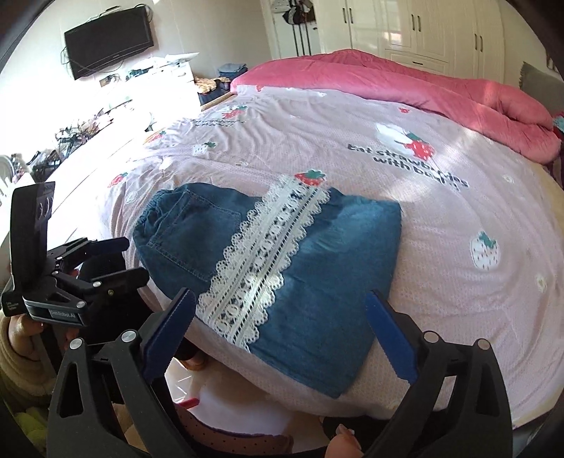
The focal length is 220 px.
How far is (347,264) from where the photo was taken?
0.675ft

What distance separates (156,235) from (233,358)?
0.608ft

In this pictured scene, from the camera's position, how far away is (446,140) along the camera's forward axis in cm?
38.1

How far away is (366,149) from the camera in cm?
38.6

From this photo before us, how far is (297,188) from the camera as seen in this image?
0.855 feet

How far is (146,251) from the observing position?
23.4cm

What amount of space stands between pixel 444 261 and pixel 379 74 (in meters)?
0.72

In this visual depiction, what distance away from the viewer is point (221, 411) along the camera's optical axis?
470mm

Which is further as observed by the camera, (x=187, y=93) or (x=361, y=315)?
(x=187, y=93)

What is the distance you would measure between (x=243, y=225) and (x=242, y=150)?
259 mm

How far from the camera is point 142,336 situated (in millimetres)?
64

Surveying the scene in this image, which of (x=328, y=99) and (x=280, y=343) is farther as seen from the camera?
(x=328, y=99)

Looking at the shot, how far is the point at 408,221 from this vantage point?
25.2 centimetres

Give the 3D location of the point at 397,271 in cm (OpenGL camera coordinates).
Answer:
(12.8, -4.4, -20.7)

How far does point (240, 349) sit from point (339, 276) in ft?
0.44

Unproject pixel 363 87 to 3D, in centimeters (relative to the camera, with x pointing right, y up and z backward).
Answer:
(29.3, 50.6, -59.4)

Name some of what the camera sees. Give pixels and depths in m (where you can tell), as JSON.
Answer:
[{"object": "pants", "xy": [317, 267], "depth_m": 0.209}, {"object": "lace band", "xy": [261, 260]}, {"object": "cluttered desk", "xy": [71, 140]}, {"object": "wall television", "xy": [109, 40]}]

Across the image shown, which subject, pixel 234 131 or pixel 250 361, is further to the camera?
pixel 234 131
